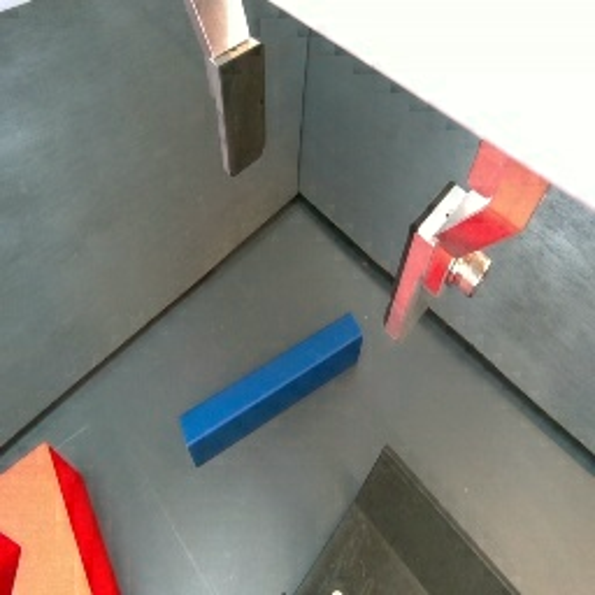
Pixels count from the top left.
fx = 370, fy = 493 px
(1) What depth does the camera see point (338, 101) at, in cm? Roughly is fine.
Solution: Approximately 39 centimeters.
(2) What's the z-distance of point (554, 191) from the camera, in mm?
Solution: About 292 millimeters from the camera.
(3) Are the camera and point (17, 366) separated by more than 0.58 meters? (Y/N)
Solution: N
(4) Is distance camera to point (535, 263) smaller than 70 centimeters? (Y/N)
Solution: Y
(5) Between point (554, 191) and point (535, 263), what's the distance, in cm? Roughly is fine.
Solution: Close to 5 centimeters.
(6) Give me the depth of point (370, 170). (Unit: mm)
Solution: I'd estimate 369 millimeters.
